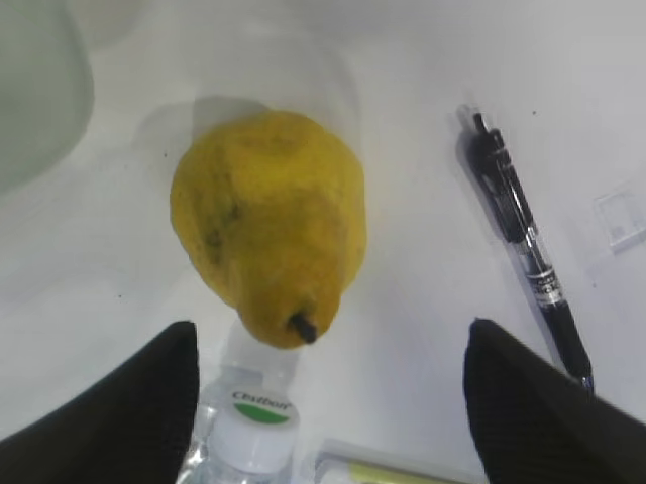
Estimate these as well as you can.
Q1. How far must the end effector move forward until its tips are level with the pear?
A1. 0.03 metres

Q2. Measured only along the gripper's pointing direction, how far away from the fingertips is the bottle cap?
A2. 0.04 metres

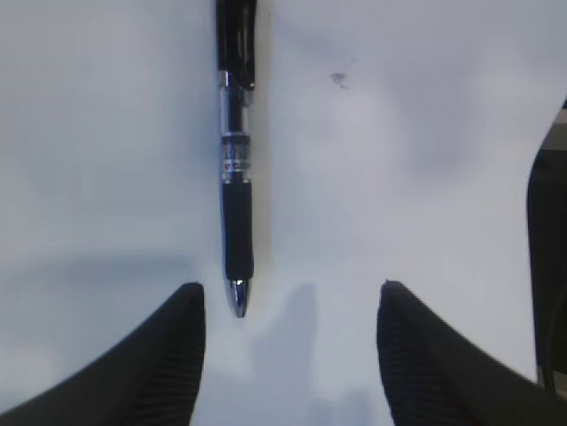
Q3. How far must the end effector move forward until its tips are level with the black retractable pen at pixel x=236, y=177?
A3. 0.05 metres

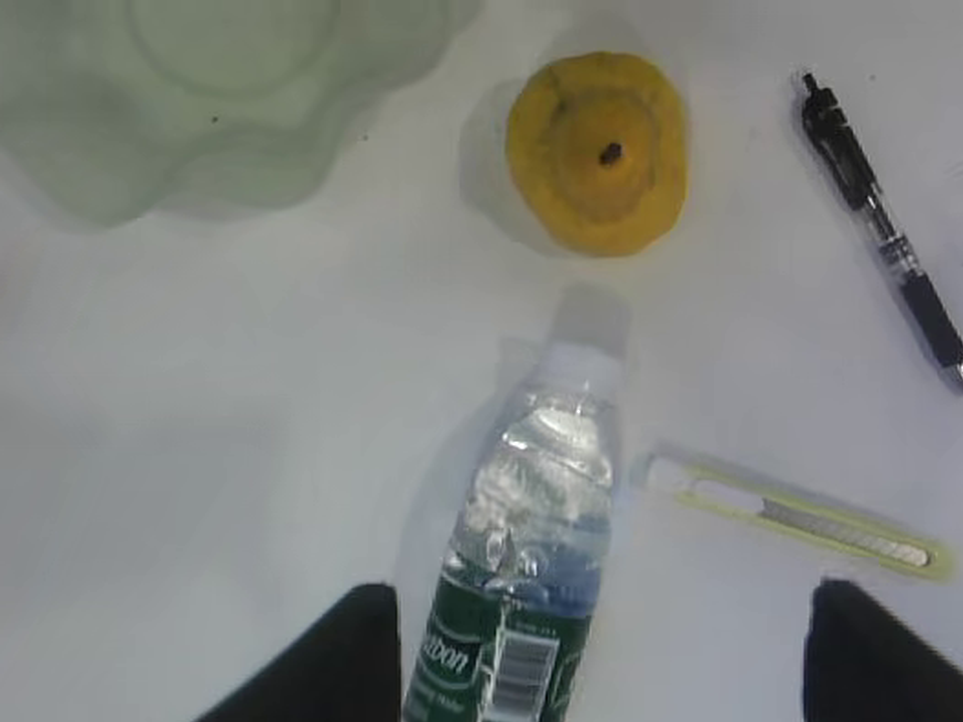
Q4. How far must the end effector move forward until its tips are level with the bottle?
A4. 0.17 metres

